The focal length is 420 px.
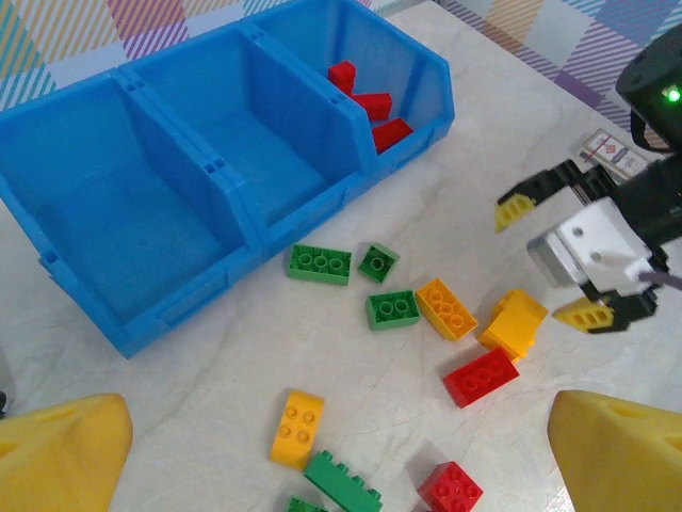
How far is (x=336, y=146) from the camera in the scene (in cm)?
46.3

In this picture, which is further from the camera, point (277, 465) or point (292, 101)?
point (292, 101)

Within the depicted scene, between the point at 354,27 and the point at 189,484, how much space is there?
557mm

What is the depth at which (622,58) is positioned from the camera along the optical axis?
0.655 metres

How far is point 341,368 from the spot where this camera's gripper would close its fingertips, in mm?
320

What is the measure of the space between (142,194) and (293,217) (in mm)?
191

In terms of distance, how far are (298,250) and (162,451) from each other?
0.224 metres

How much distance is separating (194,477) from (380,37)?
1.738 ft

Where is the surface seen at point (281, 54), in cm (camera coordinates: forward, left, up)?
(46.2, 5.9, 22.5)

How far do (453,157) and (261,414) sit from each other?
407 mm

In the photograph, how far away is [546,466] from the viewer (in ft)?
1.240

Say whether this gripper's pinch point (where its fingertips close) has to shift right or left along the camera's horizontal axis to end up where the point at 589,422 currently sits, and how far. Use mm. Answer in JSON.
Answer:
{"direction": "right", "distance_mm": 48}

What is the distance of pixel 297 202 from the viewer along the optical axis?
1.625ft

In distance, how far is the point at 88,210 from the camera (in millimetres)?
462

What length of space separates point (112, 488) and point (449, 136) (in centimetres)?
58.5

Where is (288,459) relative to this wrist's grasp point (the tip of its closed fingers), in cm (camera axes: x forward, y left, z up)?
(25.4, 4.0, -13.3)

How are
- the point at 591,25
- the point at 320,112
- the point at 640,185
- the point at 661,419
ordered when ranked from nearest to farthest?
the point at 661,419 → the point at 640,185 → the point at 320,112 → the point at 591,25

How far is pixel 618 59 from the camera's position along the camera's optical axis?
0.660 meters

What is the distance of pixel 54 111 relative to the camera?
40.2 centimetres

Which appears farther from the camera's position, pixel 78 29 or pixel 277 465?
pixel 78 29

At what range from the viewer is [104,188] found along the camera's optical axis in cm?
47.8

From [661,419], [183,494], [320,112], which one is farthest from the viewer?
[320,112]

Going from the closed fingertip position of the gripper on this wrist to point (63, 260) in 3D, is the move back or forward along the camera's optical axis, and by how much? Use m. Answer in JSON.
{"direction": "forward", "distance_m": 0.223}

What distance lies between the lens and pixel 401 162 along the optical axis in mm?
510

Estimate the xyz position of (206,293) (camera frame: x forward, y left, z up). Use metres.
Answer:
(0.387, 0.120, -0.034)

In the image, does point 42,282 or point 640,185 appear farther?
point 42,282

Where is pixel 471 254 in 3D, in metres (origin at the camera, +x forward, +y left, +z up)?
(0.489, -0.160, 0.004)
